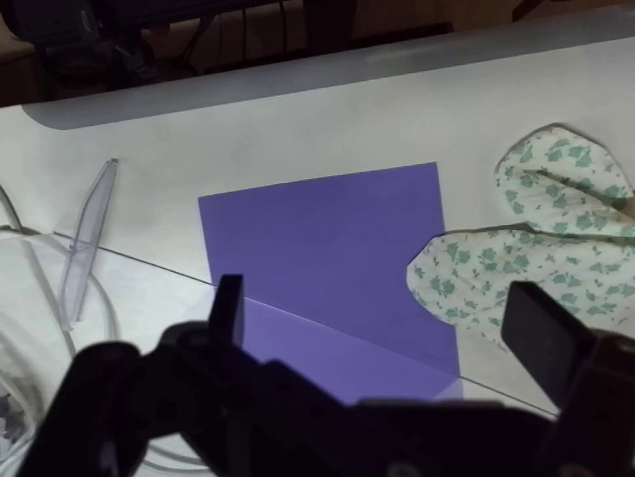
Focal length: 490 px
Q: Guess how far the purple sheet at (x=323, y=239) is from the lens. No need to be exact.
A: From the viewpoint of this photo, the purple sheet at (x=323, y=239) is 53 centimeters away.
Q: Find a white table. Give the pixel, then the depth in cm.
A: (x=323, y=135), 52 centimeters
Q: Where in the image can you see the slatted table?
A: No slatted table in view, so I can't say.
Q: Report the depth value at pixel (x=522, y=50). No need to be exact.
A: The camera is separated from pixel (x=522, y=50) by 50 centimeters.
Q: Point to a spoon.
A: There isn't a spoon in this view.
